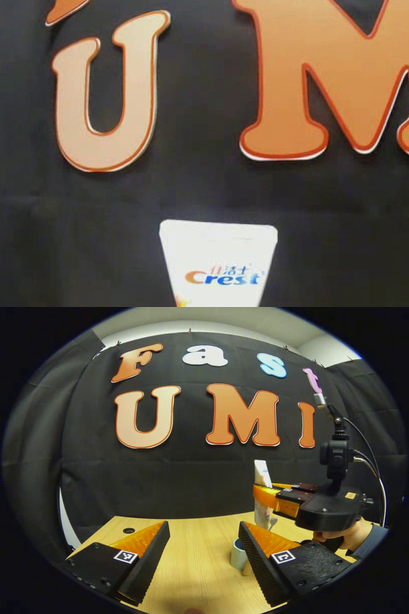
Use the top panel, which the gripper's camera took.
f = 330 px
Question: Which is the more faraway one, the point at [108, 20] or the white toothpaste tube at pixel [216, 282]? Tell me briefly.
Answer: My answer is the point at [108, 20].

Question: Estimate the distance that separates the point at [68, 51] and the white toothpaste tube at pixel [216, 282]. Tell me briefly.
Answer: The distance is about 66.8 centimeters.

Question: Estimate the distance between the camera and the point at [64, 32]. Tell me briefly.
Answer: Depth: 63.9 centimeters.

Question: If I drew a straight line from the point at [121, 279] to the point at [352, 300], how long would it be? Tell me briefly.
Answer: I'd say 40.3 centimeters.

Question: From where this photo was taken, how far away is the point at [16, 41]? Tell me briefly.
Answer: Depth: 67.5 centimeters.

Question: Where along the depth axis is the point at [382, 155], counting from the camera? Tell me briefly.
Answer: Estimated at 36.8 centimeters.

